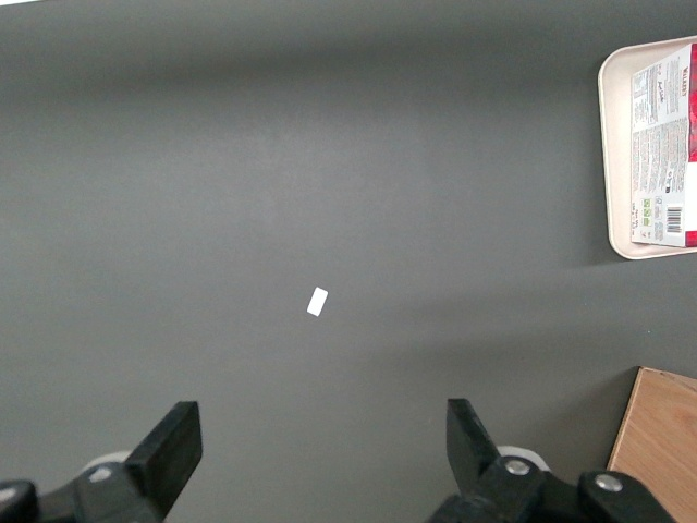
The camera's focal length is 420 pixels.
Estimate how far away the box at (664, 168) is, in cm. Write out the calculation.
Real span ≈ 20.3 cm
Edges: (664, 59), (664, 244)
Span in pixels = 244 - 59 = 185 px
Depth = focal length * real span / span in pixels = 420 * 20.3 / 185 = 46.1 cm
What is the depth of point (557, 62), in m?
0.522
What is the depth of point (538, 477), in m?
0.093
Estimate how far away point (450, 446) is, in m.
0.136
